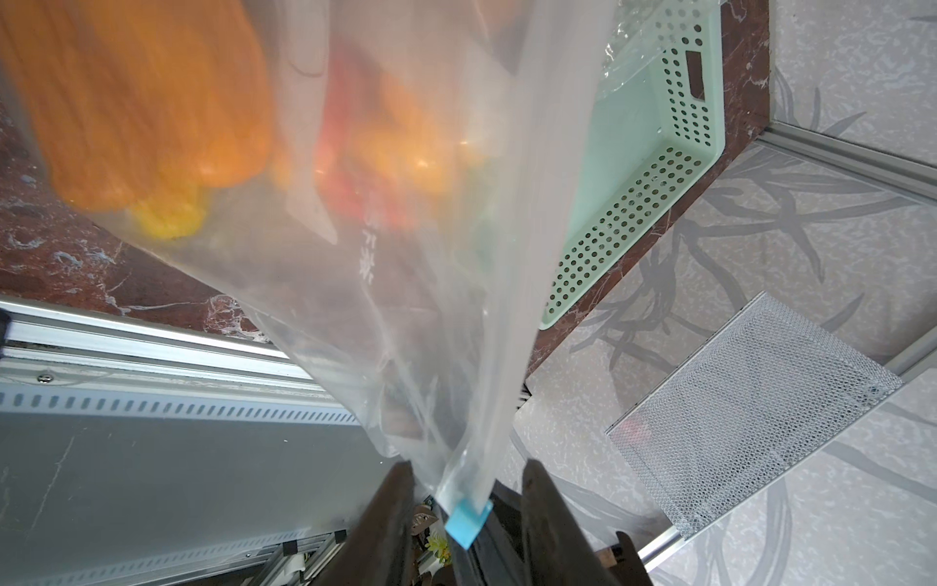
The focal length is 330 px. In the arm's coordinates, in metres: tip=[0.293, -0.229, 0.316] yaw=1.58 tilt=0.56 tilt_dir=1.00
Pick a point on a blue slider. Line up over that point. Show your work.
Blue slider: pixel (466, 526)
Spot straight below the gripper: (306, 130)
Gap right in the picture ≈ -0.004 m
Gap up in the picture ≈ -0.020 m
Picture right, in the arm's axes = (cos(yaw), sin(yaw)) = (cos(1.58), sin(1.58)) = (-0.009, 1.000)
Picture up, in the arm's axes = (-sin(yaw), cos(yaw)) = (-1.000, -0.009)
Move = gap right × picture right + gap up × picture up = -0.004 × (-0.009, 1.000) + (-0.020) × (-1.000, -0.009) = (0.020, -0.004) m
Goal = tip + move = (0.293, -0.229) + (0.020, -0.004) = (0.313, -0.233) m
Distance to move = √(0.020² + (-0.004)²) = 0.02040 m
Lined up already (within 0.02 m)? 0.02040 ≥ 0.02, so no
